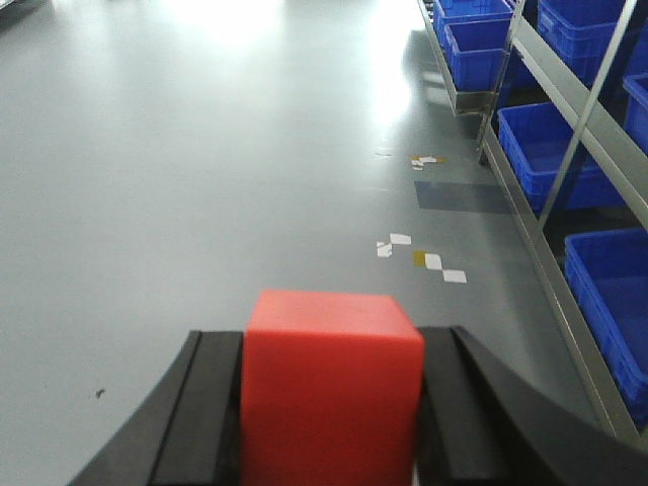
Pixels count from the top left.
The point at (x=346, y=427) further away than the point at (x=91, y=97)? no
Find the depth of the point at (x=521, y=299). About 1.46 m from the camera.
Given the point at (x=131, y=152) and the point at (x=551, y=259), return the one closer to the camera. The point at (x=551, y=259) is nearer.
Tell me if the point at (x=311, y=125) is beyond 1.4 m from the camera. yes
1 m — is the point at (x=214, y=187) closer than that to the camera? no
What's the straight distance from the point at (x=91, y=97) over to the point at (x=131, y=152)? It comes to 0.55 m.
